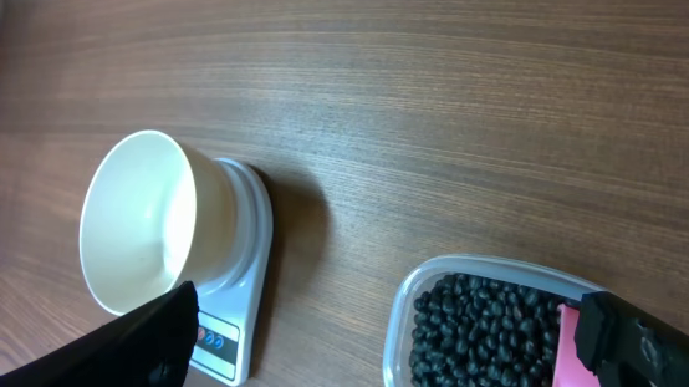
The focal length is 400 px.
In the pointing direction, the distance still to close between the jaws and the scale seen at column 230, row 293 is 23.8 centimetres.
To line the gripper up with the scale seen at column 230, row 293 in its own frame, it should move 16.5 centimetres to the left and 21.4 centimetres down.
